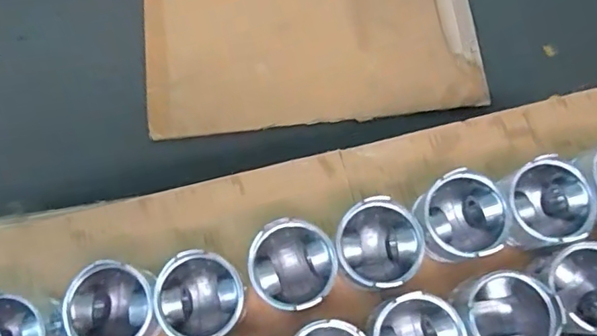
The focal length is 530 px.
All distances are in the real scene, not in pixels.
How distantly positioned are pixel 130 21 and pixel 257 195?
0.536m

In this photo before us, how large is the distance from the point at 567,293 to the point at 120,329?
42.4 cm

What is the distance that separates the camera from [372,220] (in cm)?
50.9

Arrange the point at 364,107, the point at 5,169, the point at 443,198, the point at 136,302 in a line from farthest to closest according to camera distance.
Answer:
the point at 5,169 → the point at 364,107 → the point at 443,198 → the point at 136,302

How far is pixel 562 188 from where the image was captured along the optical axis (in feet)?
1.625

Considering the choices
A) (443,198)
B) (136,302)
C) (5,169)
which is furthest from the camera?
(5,169)

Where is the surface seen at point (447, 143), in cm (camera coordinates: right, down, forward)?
(15.4, -2.5, 55.6)

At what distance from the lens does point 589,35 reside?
3.128 ft

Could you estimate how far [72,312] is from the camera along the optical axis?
17.88 inches

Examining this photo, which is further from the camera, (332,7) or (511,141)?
(332,7)

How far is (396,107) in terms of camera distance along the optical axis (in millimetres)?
787

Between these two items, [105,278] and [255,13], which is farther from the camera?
[255,13]

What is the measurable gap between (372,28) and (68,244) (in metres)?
0.534

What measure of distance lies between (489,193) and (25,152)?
0.761m

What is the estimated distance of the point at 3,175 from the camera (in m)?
0.888

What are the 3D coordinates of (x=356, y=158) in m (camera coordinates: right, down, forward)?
(0.060, -0.010, 0.554)

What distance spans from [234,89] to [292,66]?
95 millimetres

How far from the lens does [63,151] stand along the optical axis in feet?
2.950

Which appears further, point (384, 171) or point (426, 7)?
point (426, 7)

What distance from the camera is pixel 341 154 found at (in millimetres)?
552

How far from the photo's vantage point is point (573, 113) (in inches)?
22.24

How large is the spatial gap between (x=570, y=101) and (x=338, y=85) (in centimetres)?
32.5

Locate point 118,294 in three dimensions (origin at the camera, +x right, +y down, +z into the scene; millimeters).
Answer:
(-167, 117, 489)
